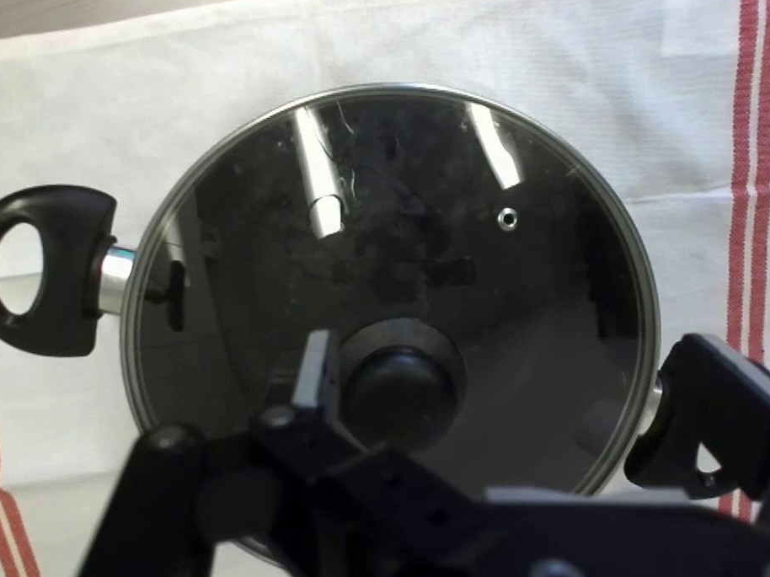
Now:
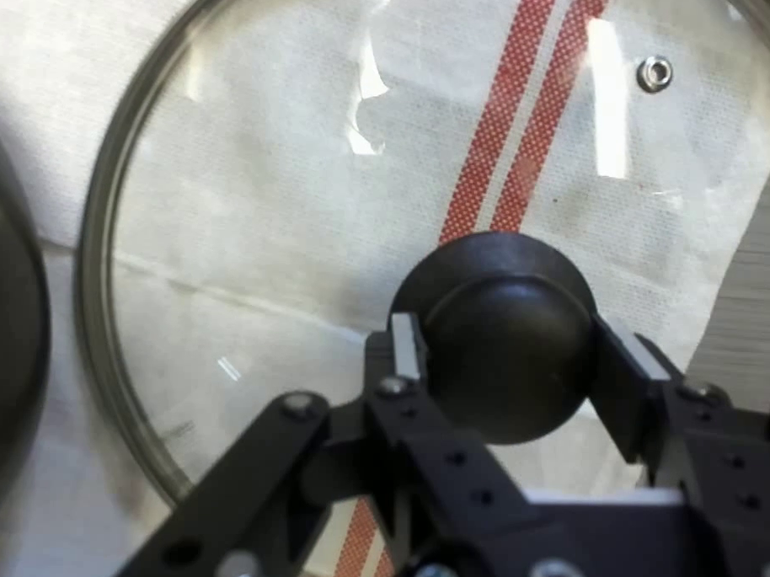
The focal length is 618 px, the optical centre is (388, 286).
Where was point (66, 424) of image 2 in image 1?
hidden
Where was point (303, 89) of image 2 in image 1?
[647, 82]
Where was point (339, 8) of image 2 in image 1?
[655, 34]
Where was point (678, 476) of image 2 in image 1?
on the gripper
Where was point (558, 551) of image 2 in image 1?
on the gripper
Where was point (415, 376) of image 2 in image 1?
on the gripper
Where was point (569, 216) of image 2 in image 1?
out of view
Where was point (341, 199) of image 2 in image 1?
[681, 128]
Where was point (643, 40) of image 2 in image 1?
out of view
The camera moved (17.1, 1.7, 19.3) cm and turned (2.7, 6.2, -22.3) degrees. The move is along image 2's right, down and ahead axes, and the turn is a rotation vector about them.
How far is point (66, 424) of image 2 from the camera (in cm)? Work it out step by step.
Same point in image 1: hidden, so can't triangulate
Estimated depth ≈ 22.2 cm
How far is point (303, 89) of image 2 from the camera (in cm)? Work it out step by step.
Same point in image 1: (647, 82)
Lens distortion: small
Without the rotation = (647, 82) rotated by (-2.7, -6.2, 22.3) degrees = (619, 216)
Shift in x = 619 - 303 = 316 px
Pixels from centre = 619 - 388 = 231 px
Depth = (focal length · move right - pixels from centre · move ahead) / shift = (618 · 17.1 - 231 · 19.3) / 316 = (10567.8 - 4458.3) / 316 = 6109.5 / 316 = 19.3 cm
